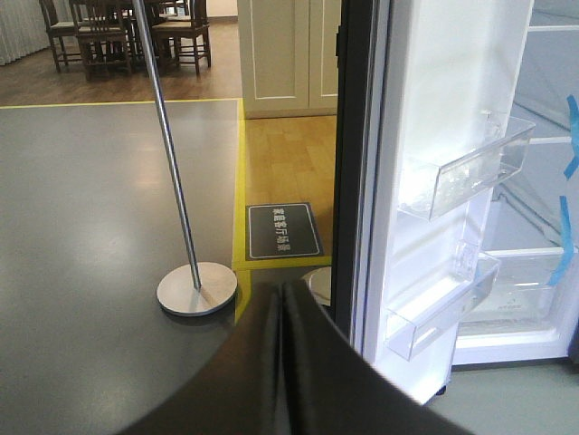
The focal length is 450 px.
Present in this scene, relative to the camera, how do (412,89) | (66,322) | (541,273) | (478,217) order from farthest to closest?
(66,322) > (541,273) > (478,217) > (412,89)

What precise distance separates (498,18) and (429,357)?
75.2 cm

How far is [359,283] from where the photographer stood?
793 mm

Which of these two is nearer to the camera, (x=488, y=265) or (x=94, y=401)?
(x=488, y=265)

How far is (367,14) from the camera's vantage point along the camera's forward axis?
1.967 feet

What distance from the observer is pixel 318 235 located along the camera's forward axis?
1987 millimetres

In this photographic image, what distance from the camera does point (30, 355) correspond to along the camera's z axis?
135.0cm

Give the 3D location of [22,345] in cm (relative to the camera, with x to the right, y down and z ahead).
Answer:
(-78.4, 45.1, 138.3)

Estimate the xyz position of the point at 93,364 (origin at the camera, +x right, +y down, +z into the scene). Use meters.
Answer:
(-0.544, 0.490, 1.330)

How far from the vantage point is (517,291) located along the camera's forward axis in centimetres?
117.6

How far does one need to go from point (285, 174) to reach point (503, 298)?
61.95 inches

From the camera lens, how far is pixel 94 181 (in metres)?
2.533

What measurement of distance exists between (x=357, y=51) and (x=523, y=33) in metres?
0.288

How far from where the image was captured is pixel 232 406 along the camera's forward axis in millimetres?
62

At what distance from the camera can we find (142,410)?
3.738 feet

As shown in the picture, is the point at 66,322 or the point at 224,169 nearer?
the point at 66,322

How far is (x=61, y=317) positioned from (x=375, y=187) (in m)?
1.251

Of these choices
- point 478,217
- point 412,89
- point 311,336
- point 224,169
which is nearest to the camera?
point 311,336

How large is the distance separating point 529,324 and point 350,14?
3.361ft

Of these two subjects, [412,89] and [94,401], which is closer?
[412,89]

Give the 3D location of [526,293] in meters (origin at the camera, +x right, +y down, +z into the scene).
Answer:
(0.653, 0.249, 1.186)

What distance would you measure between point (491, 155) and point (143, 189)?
202.2 cm

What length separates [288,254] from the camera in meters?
1.858
